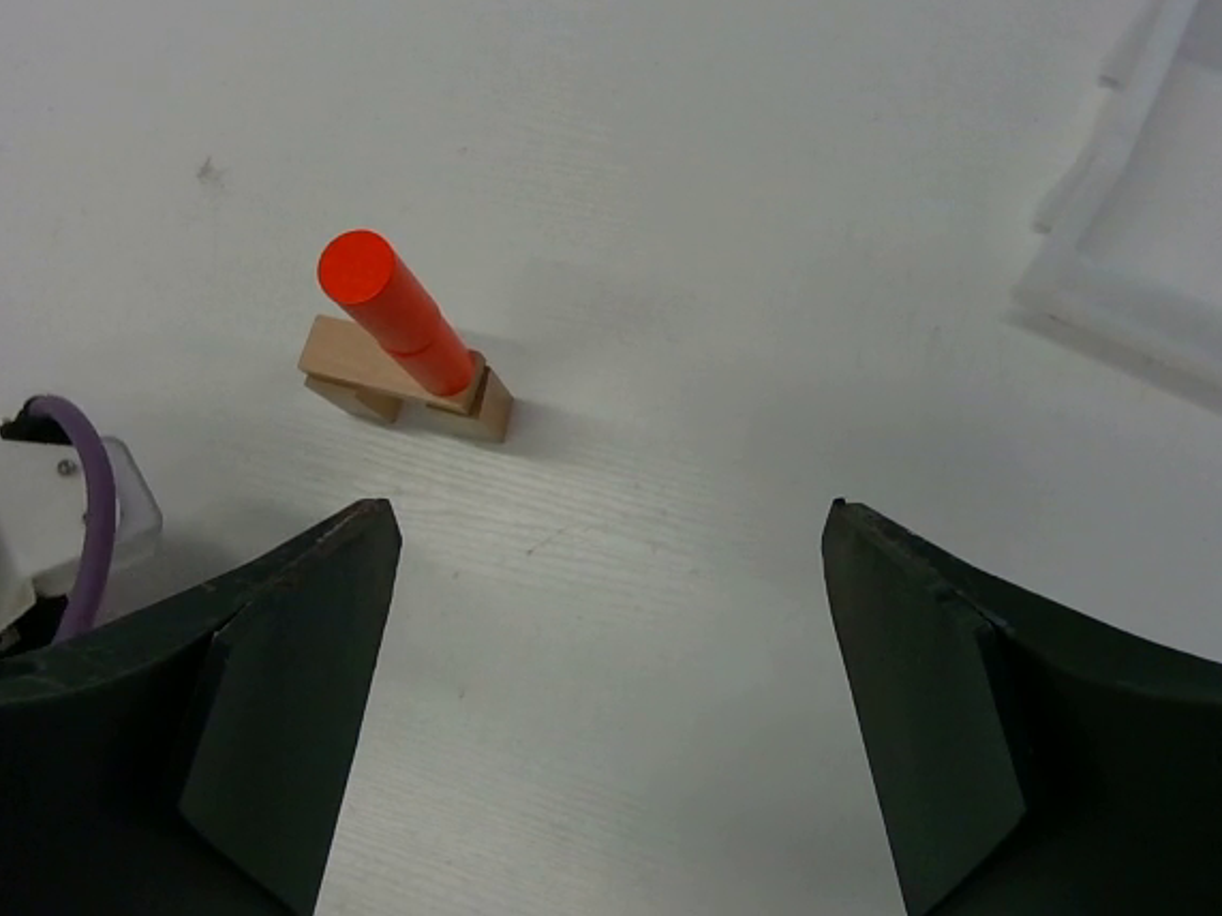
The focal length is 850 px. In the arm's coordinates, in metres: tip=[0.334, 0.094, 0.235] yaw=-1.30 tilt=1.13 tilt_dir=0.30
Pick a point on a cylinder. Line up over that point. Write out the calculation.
Cylinder: at (362, 275)
Spot straight below the gripper: (655, 592)
Gap right in the picture ≈ -0.079 m
Gap up in the picture ≈ 0.084 m
Picture right, in the arm's axes = (cos(yaw), sin(yaw)) = (cos(-1.30), sin(-1.30)) = (0.267, -0.964)
Picture up, in the arm's axes = (-sin(yaw), cos(yaw)) = (0.964, 0.267)
Move = gap right · picture right + gap up · picture up = -0.079 · (0.267, -0.964) + 0.084 · (0.964, 0.267) = (0.060, 0.099) m
New position = tip + move = (0.334, 0.094) + (0.060, 0.099) = (0.394, 0.193) m
Distance to move = √(0.060² + 0.099²) = 0.116 m
Lined up before the move (within 0.02 m)? 0.116 ≥ 0.02, so no
